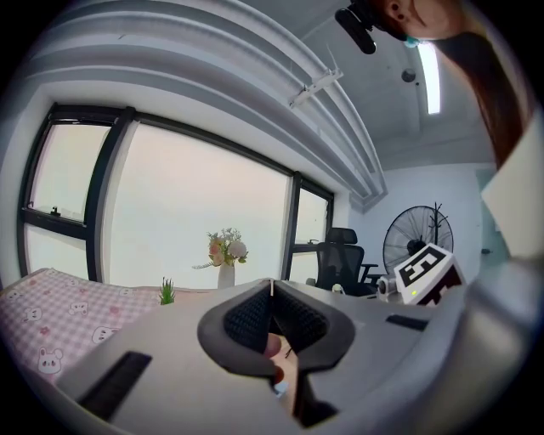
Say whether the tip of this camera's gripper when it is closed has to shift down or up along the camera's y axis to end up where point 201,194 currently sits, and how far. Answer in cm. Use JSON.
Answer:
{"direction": "up", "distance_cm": 23.2}

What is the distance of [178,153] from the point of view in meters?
0.79

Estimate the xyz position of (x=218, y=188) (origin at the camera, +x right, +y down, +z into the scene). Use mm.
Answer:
(-432, -238, 992)

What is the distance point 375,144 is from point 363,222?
1870 mm

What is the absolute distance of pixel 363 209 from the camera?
2.38 m

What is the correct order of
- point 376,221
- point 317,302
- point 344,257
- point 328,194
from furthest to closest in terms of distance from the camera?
point 376,221 > point 328,194 > point 344,257 > point 317,302

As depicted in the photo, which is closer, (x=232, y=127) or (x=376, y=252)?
(x=232, y=127)

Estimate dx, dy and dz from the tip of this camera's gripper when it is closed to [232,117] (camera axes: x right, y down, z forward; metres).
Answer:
(-0.267, -0.714, 0.595)

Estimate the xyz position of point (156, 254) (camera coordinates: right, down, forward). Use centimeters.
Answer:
(-81.6, 26.5, 71.4)

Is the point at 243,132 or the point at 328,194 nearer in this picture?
the point at 243,132

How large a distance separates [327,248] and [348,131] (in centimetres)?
121.9

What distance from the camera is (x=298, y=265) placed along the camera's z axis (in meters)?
1.52

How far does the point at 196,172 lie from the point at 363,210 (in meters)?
2.93

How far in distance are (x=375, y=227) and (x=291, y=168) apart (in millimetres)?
2142

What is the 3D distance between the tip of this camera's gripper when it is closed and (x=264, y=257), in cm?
121.6

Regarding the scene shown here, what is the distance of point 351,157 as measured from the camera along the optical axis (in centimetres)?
127.5

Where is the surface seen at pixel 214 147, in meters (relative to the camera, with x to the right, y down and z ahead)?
(-0.482, -0.592, 0.955)

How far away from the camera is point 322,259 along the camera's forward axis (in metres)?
1.28

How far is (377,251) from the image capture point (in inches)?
80.64

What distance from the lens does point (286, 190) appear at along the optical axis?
144.6 cm

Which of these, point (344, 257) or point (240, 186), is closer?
point (240, 186)

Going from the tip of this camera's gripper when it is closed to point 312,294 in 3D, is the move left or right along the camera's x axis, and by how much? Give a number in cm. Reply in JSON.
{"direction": "right", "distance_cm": 1.9}

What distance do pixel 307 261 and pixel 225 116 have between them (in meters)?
1.75

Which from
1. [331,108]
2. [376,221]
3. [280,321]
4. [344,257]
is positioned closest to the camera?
[280,321]

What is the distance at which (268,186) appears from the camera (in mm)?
1295

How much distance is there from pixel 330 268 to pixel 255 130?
4.742ft

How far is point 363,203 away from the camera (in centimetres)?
238.7
